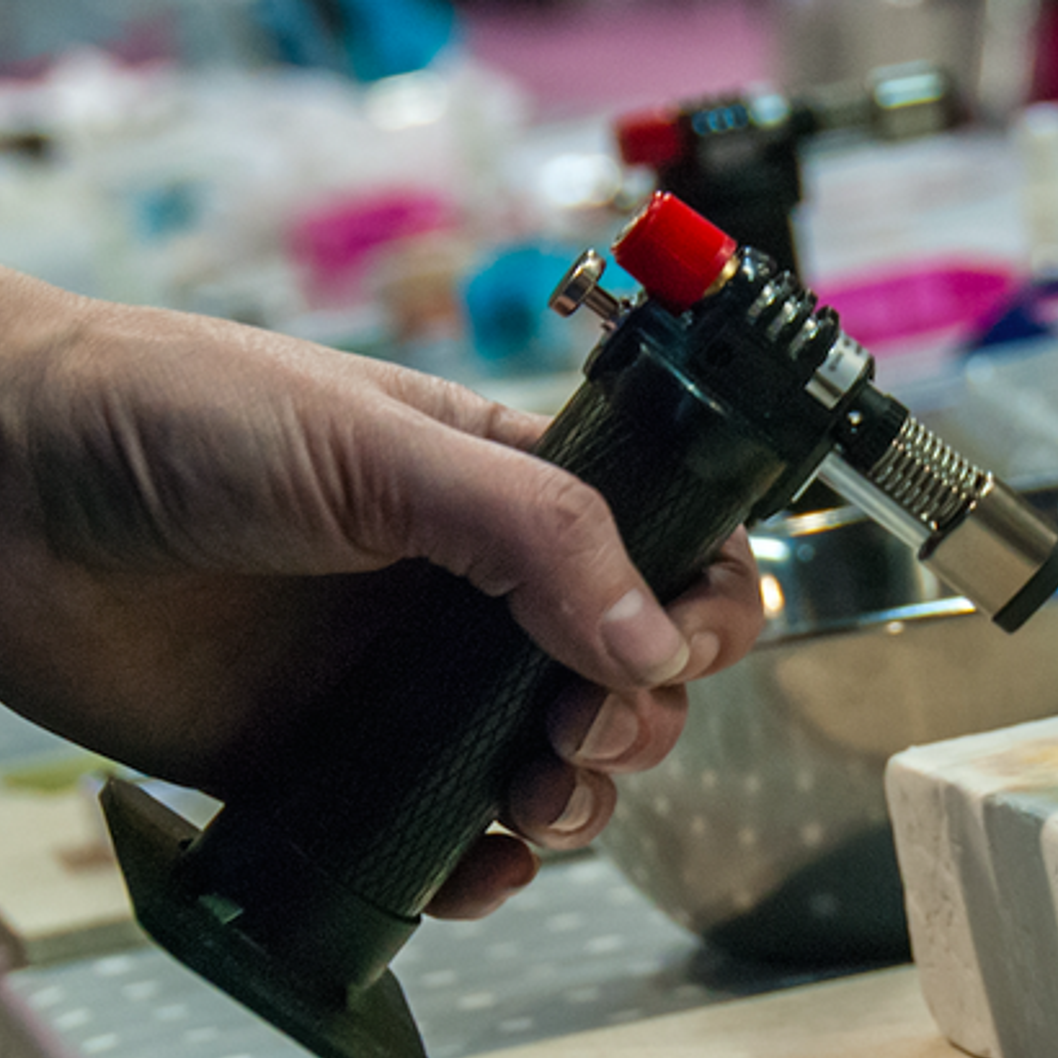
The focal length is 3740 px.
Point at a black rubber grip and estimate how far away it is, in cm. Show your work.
Position in the image: (481, 674)
Edge pixels: (254, 922), (718, 406)
Size in pixels = sqrt((718 - 254)**2 + (922 - 406)**2) = 694 px
Physical size ~ 12.2 cm
Depth = focal length * physical size / size in pixels = 3740 * 12.2 / 694 = 65.7 cm
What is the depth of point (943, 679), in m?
0.757
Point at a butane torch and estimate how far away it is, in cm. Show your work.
Position in the image: (491, 690)
Edge pixels: (205, 976), (847, 341)
Size in pixels = sqrt((847 - 205)**2 + (976 - 341)**2) = 903 px
Physical size ~ 15.8 cm
Depth = focal length * physical size / size in pixels = 3740 * 15.8 / 903 = 65.4 cm
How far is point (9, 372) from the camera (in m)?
0.670
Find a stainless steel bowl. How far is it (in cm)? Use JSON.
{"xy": [953, 669], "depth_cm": 75.7}
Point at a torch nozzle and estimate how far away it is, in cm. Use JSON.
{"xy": [961, 522], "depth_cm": 65.5}
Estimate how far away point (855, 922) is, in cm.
77.3
